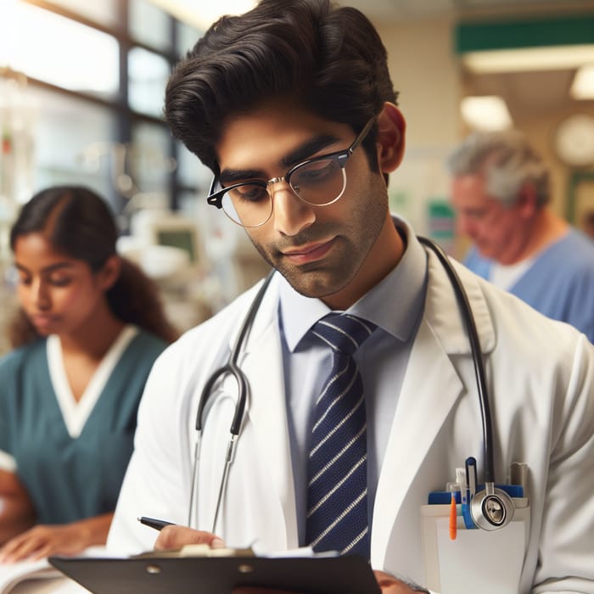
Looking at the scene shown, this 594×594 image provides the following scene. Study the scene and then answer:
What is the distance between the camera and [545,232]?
250 centimetres

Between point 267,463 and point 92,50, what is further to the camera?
point 92,50

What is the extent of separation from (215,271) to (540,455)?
10.5 feet

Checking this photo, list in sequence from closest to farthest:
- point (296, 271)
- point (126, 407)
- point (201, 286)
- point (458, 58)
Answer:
point (296, 271)
point (126, 407)
point (201, 286)
point (458, 58)

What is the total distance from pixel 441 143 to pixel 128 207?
96.7 inches

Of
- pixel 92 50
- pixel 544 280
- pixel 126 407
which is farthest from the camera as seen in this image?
pixel 92 50

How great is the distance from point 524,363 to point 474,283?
0.57ft

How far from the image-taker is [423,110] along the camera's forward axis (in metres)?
5.62

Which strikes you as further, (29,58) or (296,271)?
(29,58)

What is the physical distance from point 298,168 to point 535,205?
1.67 meters

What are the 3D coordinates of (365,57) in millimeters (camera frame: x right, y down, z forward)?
(98, -344, 1130)

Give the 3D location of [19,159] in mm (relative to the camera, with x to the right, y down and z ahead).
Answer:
(-832, -413, 2361)

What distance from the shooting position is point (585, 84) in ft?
22.1

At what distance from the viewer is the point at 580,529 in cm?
108

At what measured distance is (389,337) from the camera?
121 cm

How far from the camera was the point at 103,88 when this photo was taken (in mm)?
4863

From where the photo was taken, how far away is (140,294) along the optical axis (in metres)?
2.05

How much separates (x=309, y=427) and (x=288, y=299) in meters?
0.21

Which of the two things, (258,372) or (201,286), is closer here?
(258,372)

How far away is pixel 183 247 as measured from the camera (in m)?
3.75

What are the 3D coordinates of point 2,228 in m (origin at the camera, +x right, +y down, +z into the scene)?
(-0.89, -0.21, 2.39)

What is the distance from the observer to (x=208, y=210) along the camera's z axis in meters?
4.41

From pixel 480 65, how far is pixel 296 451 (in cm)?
543
